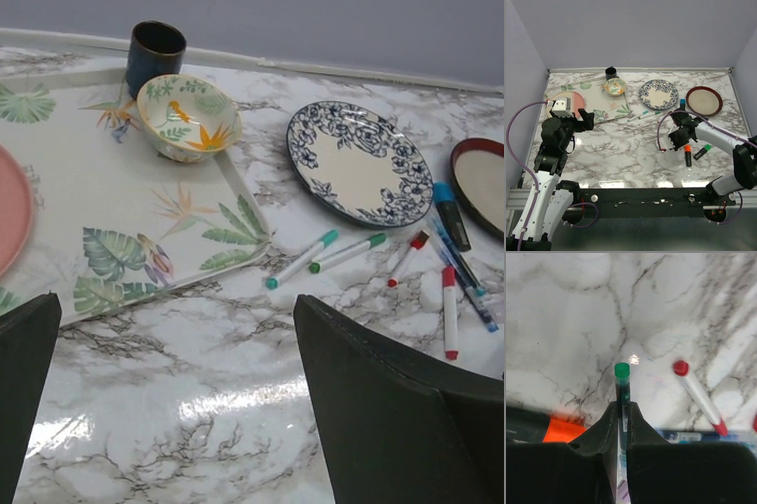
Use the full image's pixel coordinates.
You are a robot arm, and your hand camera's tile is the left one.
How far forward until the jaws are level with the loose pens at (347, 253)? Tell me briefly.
Still 0.234 metres.
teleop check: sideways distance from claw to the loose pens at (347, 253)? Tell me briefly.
0.187 metres to the right or so.
